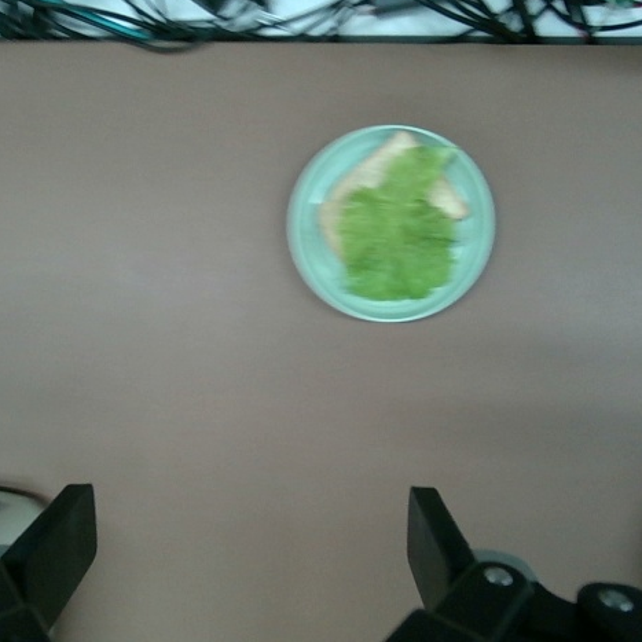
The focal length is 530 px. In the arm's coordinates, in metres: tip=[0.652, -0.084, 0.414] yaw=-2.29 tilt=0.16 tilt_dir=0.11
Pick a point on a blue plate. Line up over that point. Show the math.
Blue plate: pixel (322, 270)
Spot straight below the gripper: (321, 383)
Offset right in the image ≈ 0.004 m
Offset up in the image ≈ 0.118 m
Image right, in the arm's axes = (cos(yaw), sin(yaw)) = (cos(-2.29), sin(-2.29)) = (-0.659, -0.752)
Image up, in the arm's axes = (-sin(yaw), cos(yaw)) = (0.752, -0.659)
Move = offset right × image right + offset up × image up = 0.004 × (-0.659, -0.752) + 0.118 × (0.752, -0.659) = (0.086, -0.081) m
Target = tip + move = (0.652, -0.084) + (0.086, -0.081) = (0.738, -0.165) m
Distance to move = √(0.086² + (-0.081)²) = 0.118 m
Lined up before moving (within 0.02 m)? 0.118 ≥ 0.02, so no
